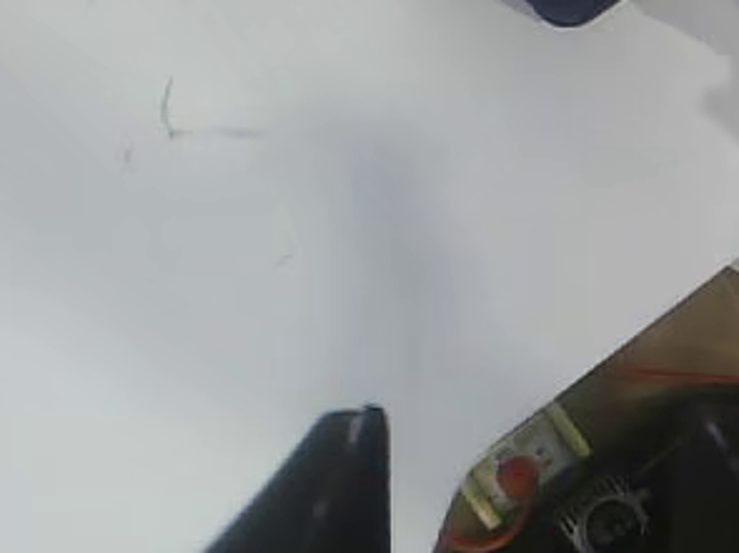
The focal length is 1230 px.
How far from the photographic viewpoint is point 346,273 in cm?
41.8

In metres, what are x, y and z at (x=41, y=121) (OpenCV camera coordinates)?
(-0.105, -0.051, 0.413)

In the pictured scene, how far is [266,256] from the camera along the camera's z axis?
41.6 centimetres

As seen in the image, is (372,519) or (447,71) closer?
(372,519)

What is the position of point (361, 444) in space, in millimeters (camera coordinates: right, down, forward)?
(-1, 14, 109)

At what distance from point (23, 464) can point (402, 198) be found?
144 millimetres

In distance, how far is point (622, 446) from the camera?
3.727 ft

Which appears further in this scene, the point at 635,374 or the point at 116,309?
the point at 635,374

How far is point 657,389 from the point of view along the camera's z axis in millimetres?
1217

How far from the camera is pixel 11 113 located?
0.41 m

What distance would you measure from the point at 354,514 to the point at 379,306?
0.32m

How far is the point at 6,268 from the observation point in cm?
41.0

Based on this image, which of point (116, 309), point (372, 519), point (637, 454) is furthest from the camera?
point (637, 454)

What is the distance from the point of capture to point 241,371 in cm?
41.3

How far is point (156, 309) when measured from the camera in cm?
41.2

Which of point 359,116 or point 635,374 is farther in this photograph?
point 635,374

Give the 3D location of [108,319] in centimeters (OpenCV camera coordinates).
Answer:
(-8.2, 1.3, 41.1)

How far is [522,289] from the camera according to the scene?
42.3cm

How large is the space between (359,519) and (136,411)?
0.32m

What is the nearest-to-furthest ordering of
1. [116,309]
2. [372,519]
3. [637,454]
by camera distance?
[372,519] → [116,309] → [637,454]

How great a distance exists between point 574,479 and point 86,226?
761 mm

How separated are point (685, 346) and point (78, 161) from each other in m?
0.92

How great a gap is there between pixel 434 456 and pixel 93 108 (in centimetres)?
16.0
